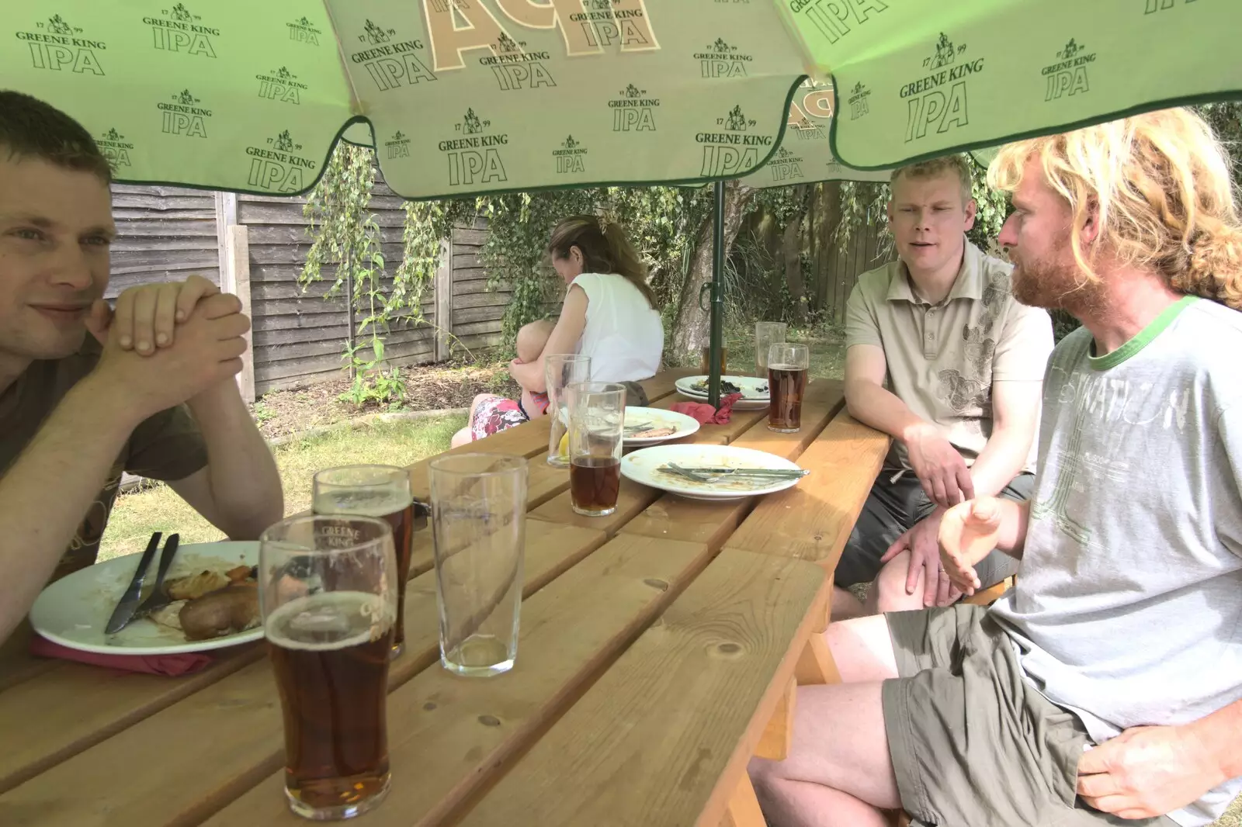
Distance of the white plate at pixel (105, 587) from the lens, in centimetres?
80.3

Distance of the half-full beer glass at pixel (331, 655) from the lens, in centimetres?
54.3

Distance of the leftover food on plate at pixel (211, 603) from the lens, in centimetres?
73.8

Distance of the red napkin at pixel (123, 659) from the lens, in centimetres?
70.5

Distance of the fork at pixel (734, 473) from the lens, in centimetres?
120.3

